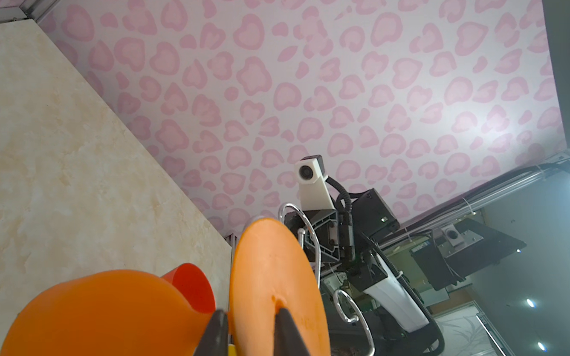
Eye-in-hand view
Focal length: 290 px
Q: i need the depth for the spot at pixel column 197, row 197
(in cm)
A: 83.2 cm.
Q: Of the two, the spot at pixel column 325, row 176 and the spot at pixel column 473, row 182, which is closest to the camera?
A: The spot at pixel column 325, row 176.
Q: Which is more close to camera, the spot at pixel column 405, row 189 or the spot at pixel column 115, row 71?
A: The spot at pixel column 115, row 71.
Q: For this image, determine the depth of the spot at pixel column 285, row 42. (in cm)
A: 65.5 cm.
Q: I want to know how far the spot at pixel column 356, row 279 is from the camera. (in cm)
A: 51.1 cm.
